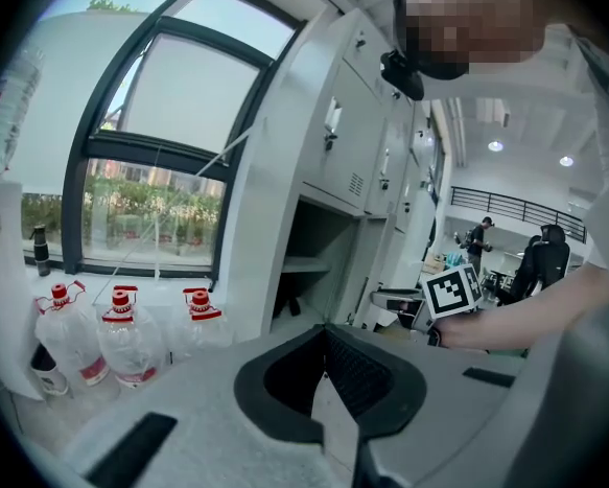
Q: Between the spot at pixel (391, 154) and the spot at pixel (193, 225), how much farther out is the latter? Report lengths in centimeters. Number only.
A: 27.9
Q: Compute the norm of the vector from the spot at pixel (193, 225) to the spot at pixel (391, 154). Report lengths in centimeters. Number only.
A: 109.4
Q: Please verify whether the lens is less than 38 centimetres from the spot at pixel (223, 284). Return a boolean.
A: False
Q: Which one is closer to the lens, the spot at pixel (424, 152) or the spot at pixel (268, 156), in this image?
A: spot at pixel (268, 156)
Q: How far from the camera would you say the spot at pixel (335, 205) is? Report lengths in centimeters. Number only.
A: 45.5
Q: Compute the depth of the spot at pixel (265, 307) in camera coordinates. Report lengths in centimeters. Number only.
A: 39.7
Q: Give an estimate of the distance between the spot at pixel (223, 284) and the spot at pixel (268, 156). Report lengths in centimeters. Number only.
A: 73.6
